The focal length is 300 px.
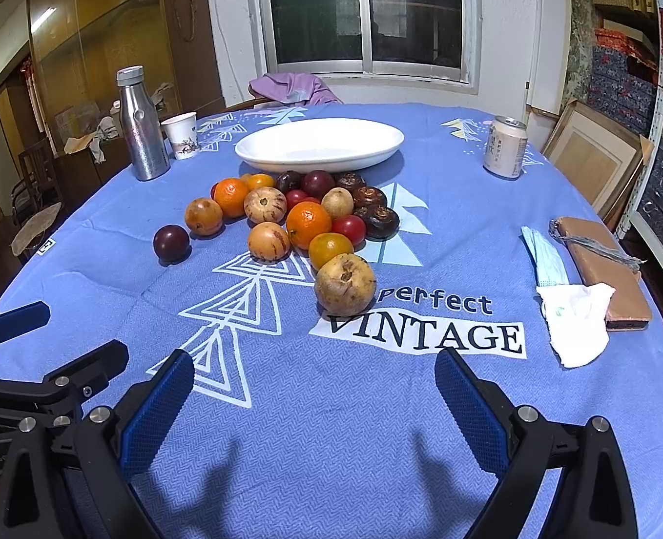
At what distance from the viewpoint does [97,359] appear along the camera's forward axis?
106 mm

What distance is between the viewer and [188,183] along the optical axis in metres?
0.430

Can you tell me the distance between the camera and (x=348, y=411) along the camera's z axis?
0.566 feet

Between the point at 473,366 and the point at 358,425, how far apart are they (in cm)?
9.0

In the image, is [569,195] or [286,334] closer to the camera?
[286,334]

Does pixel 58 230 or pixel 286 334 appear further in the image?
pixel 58 230

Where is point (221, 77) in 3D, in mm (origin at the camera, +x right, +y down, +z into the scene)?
(-602, -1080, 1355)

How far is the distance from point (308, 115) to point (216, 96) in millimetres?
1095

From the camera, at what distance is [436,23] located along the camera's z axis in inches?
43.74

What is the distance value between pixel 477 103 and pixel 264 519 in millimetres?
1727

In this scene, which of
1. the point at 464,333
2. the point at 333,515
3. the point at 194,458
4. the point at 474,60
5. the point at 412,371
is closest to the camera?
the point at 333,515

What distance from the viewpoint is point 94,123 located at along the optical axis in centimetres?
121.3

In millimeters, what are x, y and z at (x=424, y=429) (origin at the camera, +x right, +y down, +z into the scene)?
(58, 98, 159)

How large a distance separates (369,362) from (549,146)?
5.518 ft

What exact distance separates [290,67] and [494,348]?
5.742 ft

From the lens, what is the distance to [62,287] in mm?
257

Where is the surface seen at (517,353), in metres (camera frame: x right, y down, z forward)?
(0.143, 0.064, 0.191)

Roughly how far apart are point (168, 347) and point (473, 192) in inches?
15.70

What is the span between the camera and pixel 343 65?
4.493 ft

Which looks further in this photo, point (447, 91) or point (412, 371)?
point (447, 91)

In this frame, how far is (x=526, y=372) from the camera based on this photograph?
178 millimetres

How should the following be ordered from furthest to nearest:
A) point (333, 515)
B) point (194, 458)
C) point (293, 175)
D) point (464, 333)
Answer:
point (293, 175)
point (464, 333)
point (194, 458)
point (333, 515)

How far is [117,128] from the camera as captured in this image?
1.078 meters
